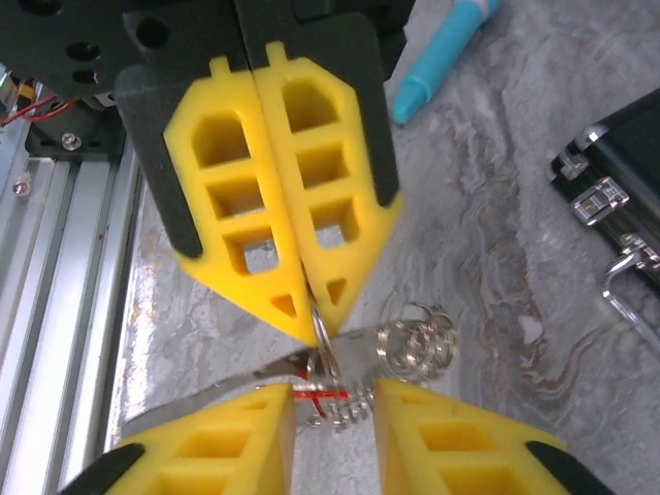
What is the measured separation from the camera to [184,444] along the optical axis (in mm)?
66

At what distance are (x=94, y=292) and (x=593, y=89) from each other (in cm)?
51.5

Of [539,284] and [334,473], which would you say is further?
[539,284]

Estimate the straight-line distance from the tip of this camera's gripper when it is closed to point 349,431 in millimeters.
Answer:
184

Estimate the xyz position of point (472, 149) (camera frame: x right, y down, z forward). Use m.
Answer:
(0.132, -0.092, 0.374)

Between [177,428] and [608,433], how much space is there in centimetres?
31.5

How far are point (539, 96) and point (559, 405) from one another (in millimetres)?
307

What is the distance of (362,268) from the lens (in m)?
0.094

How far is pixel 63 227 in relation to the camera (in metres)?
0.297

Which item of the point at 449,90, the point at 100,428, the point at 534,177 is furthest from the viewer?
the point at 449,90

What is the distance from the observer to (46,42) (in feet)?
0.267

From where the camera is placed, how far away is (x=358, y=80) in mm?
84

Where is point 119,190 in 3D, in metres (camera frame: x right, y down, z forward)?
(-0.167, -0.045, 0.315)

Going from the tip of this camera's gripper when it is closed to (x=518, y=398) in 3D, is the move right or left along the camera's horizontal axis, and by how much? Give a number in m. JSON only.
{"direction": "right", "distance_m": 0.129}

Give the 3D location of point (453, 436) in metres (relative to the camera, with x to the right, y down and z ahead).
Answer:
(0.022, 0.034, 0.072)

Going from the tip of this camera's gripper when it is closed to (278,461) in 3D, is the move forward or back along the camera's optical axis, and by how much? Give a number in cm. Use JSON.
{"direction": "back", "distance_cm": 2.3}

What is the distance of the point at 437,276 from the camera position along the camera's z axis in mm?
312

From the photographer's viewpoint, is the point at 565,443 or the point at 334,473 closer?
the point at 334,473

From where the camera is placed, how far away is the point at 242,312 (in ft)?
0.928

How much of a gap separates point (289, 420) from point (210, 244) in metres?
0.040

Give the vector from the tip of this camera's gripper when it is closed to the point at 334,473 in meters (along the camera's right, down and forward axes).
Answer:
(0.001, 0.104, 0.153)

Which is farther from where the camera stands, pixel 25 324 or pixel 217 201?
pixel 25 324

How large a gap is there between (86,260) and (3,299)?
0.055 meters

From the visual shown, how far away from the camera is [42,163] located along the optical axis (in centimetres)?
31.5

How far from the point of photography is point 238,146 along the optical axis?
93 millimetres

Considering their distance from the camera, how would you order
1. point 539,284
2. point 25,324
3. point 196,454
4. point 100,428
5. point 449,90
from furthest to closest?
point 449,90, point 539,284, point 25,324, point 100,428, point 196,454
